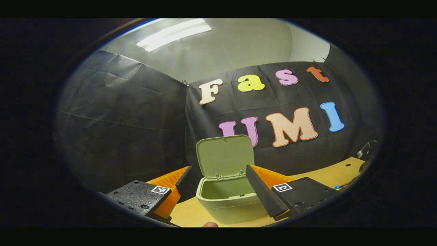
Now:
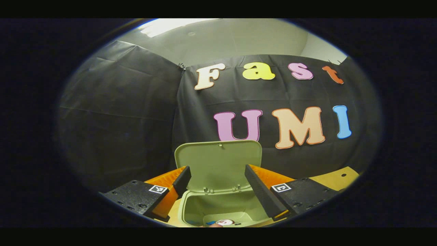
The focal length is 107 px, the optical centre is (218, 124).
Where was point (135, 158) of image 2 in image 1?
[154, 163]
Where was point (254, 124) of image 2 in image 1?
[252, 128]
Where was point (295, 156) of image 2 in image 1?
[293, 151]
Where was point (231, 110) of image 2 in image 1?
[232, 119]
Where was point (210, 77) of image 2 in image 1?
[211, 92]
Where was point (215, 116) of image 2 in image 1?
[220, 125]
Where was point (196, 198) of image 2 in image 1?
[210, 183]
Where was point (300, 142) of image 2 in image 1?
[294, 140]
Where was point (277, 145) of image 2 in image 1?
[274, 144]
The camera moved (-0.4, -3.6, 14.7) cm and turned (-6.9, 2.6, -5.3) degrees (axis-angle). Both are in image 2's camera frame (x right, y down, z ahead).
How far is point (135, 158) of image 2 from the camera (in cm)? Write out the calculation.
Same point in image 1: (154, 163)
Lens distortion: too large to triangulate
Depth by eye ≈ 46.2 cm
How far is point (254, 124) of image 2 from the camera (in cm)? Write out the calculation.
Same point in image 1: (252, 128)
Lens distortion: small
Corrected for the turn = (252, 128) rotated by (6.9, -2.6, 5.3) degrees = (247, 118)
Parallax in x = 247 − 254 = -7 px, too small to triangulate
Depth by eye ≈ 62.8 cm
